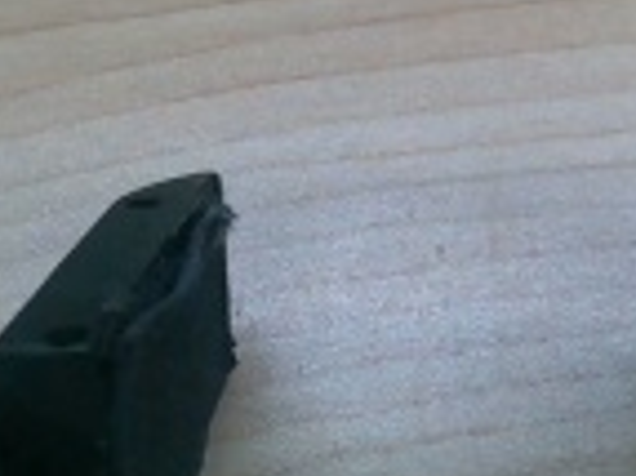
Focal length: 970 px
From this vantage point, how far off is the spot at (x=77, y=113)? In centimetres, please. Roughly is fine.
13 cm or so.
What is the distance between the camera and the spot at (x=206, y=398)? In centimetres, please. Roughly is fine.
Its depth is about 9 cm.
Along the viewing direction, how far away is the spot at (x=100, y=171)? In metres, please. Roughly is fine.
Approximately 0.13 m.
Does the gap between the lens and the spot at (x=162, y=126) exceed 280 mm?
no
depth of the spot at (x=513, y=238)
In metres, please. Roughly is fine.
That's 0.12 m.
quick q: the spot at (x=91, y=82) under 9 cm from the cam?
no
